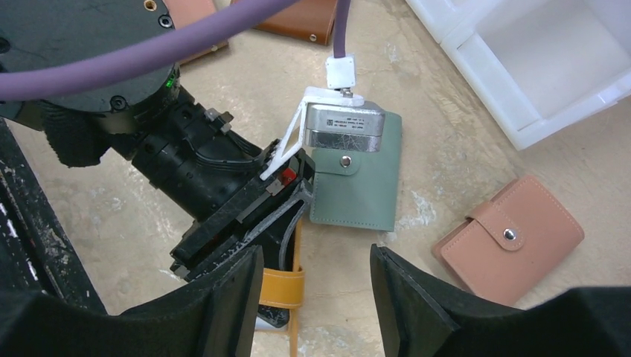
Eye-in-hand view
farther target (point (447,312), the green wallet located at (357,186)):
the green wallet located at (357,186)
